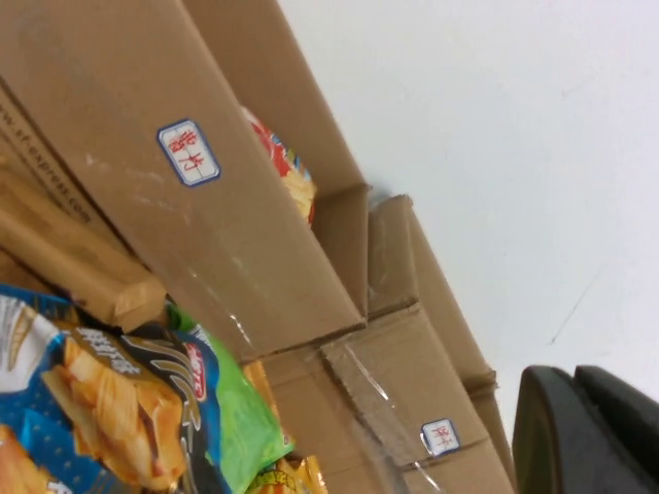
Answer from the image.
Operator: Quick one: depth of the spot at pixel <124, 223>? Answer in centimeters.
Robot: approx. 40.1 cm
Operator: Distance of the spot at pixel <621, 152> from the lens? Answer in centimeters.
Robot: approx. 60.0 cm
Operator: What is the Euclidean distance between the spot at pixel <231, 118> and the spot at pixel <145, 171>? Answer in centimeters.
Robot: approx. 6.5 cm
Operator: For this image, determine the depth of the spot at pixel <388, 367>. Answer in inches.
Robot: approx. 19.0 in
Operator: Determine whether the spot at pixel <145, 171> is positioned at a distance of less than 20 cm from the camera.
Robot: no
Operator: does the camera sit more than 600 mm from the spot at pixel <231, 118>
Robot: no
